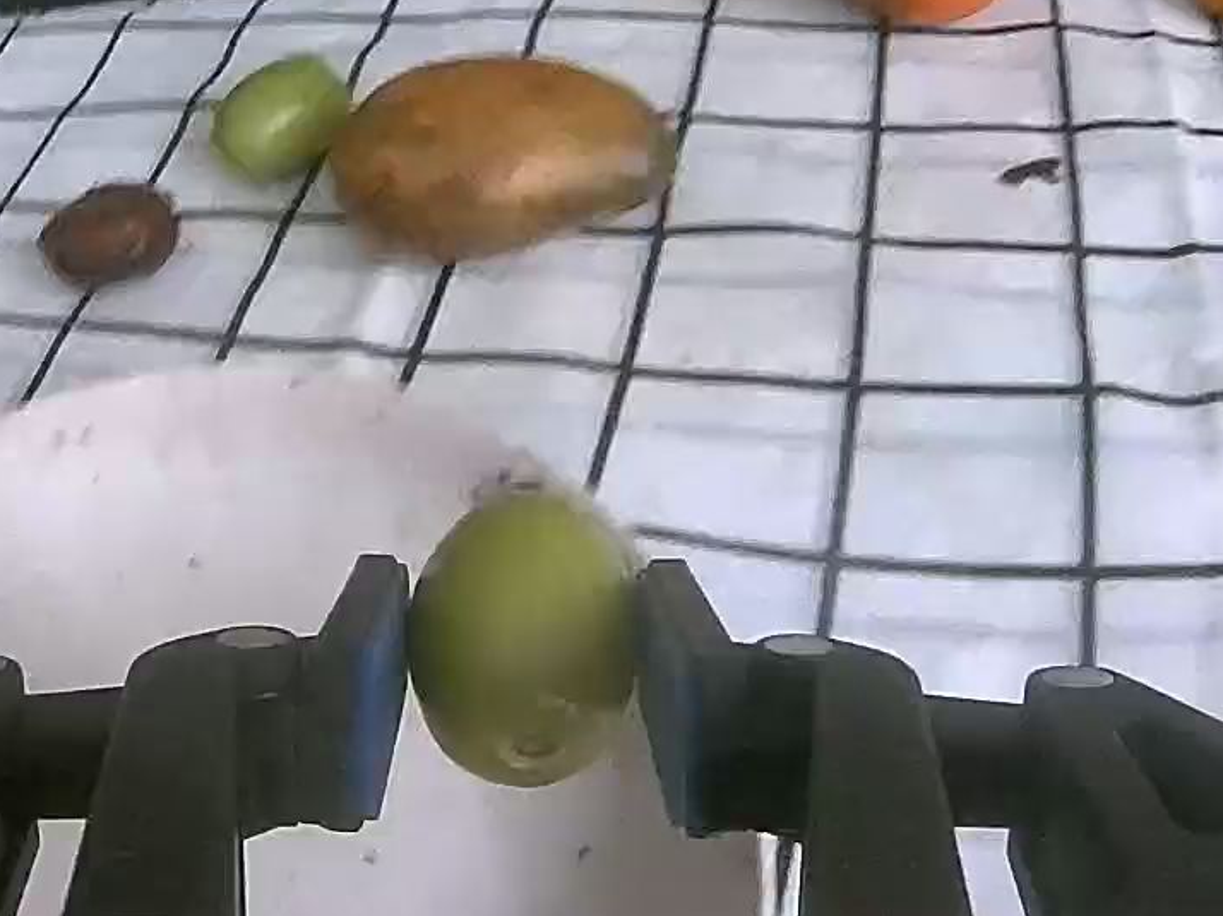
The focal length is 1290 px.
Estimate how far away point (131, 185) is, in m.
0.314
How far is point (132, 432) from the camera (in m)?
0.241
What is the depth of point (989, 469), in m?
0.229
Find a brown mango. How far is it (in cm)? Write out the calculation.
Location: (466, 158)
Opposite edges: (334, 183), (664, 121)
Size in the image = √((664 − 334)² + (183 − 121)²) = 336 px
Real size ≈ 7.4 cm
Distance = focal length × real size ÷ size in the image = 1290 × 7.4 ÷ 336 = 28.4 cm
